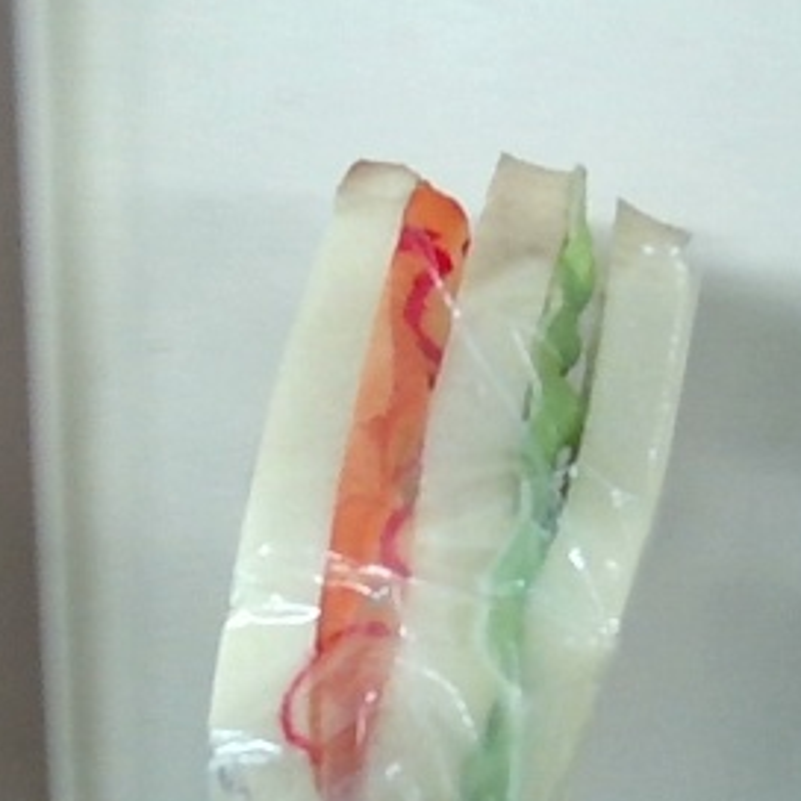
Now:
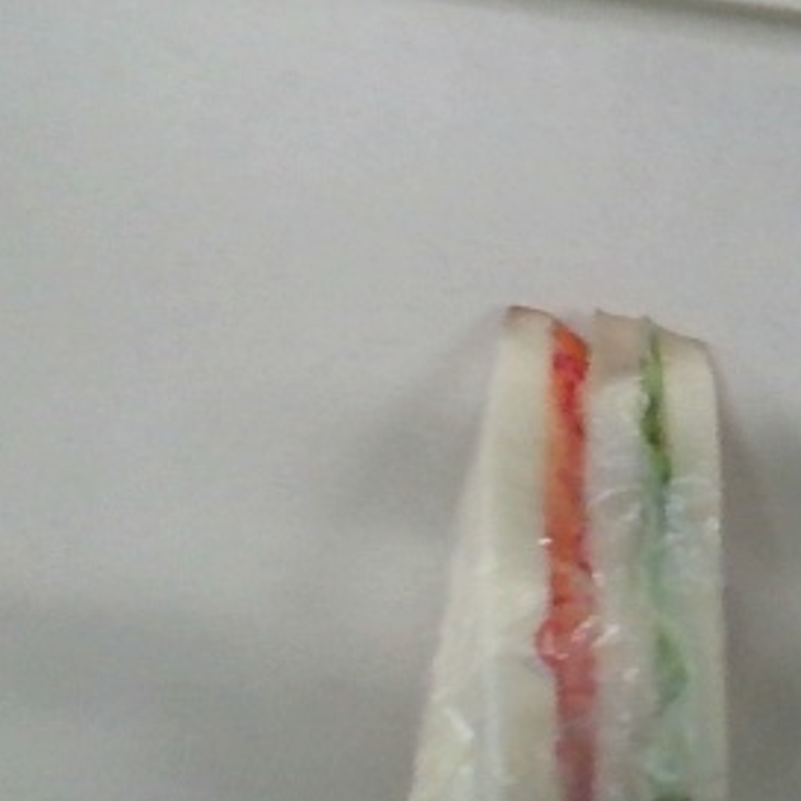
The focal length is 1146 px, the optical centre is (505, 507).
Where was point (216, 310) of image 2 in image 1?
hidden
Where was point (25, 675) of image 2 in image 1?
hidden
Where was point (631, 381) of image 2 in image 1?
moved
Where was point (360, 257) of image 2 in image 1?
[699, 235]
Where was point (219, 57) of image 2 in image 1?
[536, 3]
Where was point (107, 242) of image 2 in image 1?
hidden
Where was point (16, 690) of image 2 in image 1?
hidden
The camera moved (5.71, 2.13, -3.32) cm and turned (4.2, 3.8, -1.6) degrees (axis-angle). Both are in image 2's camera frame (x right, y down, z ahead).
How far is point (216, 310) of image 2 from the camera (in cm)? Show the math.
Match in image 1: hidden, so can't triangulate
Depth by eye ≈ 26.6 cm
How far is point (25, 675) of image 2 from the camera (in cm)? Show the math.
Match in image 1: hidden, so can't triangulate
Depth by eye ≈ 29.4 cm
